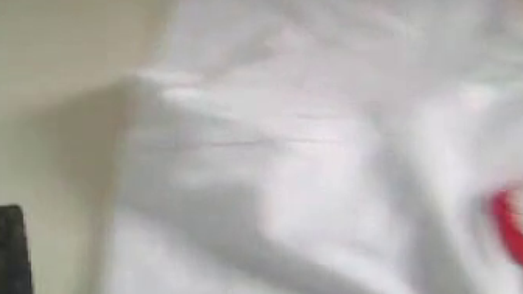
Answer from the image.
Please estimate the fingertips' distance from the T-shirt at (301,184).
=> The gap is 0.218 m.
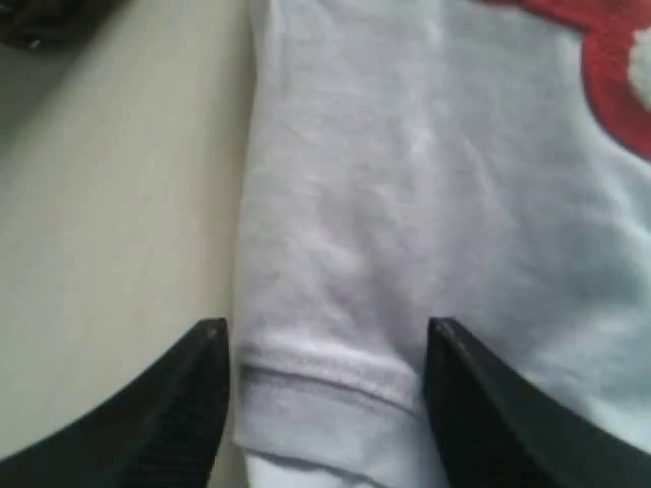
Please estimate the fingertips' distance from the shirt at (337,370).
=> The gap is 0.005 m.
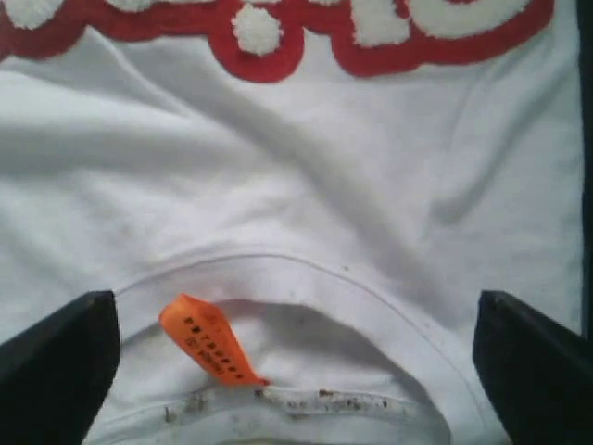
Please estimate the fingertips' distance from the collar at (279,269).
=> The gap is 0.064 m.
